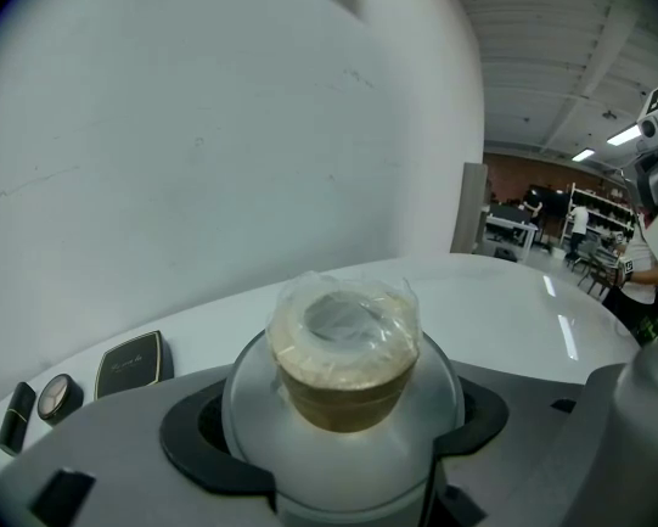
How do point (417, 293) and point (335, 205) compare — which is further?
point (335, 205)

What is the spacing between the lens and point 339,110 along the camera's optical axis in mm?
248

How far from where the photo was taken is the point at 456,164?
0.742 metres

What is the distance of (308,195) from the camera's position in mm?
265

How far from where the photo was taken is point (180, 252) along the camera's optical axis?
174 millimetres

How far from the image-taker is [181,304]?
18.7 cm

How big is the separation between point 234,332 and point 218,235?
0.114 m

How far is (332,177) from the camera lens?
0.284 meters

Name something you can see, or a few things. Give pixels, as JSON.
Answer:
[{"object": "small container", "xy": [346, 354]}]

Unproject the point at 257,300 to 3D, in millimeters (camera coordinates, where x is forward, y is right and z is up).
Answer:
(209, -86, -43)

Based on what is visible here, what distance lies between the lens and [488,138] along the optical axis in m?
3.313

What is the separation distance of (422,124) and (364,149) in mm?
303

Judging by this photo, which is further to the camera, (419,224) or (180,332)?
(419,224)

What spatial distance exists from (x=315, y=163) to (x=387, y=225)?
0.249 m

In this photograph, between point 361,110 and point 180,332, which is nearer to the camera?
point 180,332

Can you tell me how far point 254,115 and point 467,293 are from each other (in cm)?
35.0

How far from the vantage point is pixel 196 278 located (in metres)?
0.193

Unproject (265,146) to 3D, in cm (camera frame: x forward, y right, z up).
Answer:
(20.2, -7.9, 14.5)
